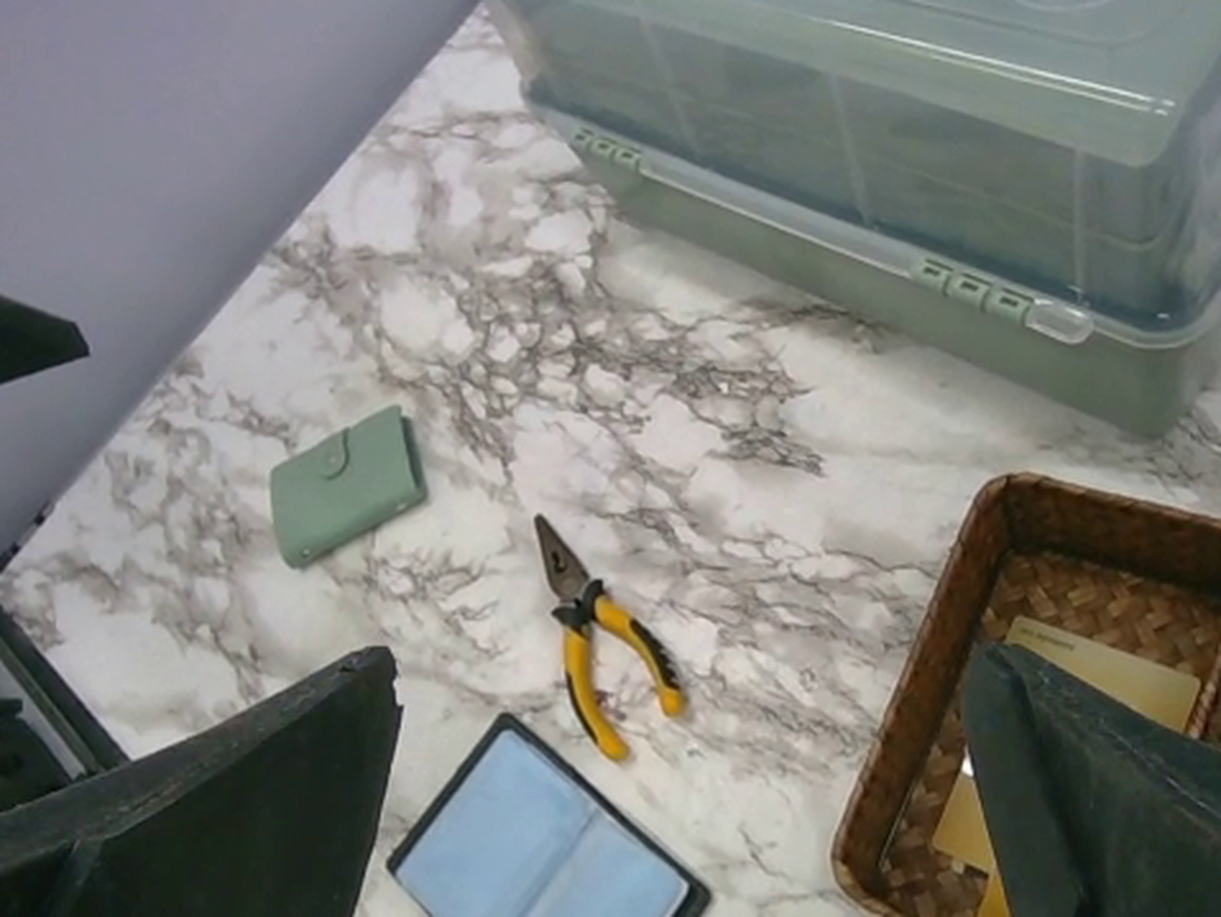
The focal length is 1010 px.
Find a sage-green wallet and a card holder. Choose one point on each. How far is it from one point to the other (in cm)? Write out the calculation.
Sage-green wallet: pixel (356, 478), depth: about 65.2 cm
Card holder: pixel (560, 900), depth: about 49.6 cm
Gap in the image plane: about 27.0 cm
Depth gap = 65.2 - 49.6 = 15.6 cm
Distance = sqrt(gap in the image plane^2 + depth gap^2) = sqrt(27.0^2 + 15.6^2) = 31.2 cm
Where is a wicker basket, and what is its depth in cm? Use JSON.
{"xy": [1204, 593], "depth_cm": 45.2}
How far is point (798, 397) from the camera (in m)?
0.579
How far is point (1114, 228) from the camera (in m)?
0.366
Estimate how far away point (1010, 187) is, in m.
0.385
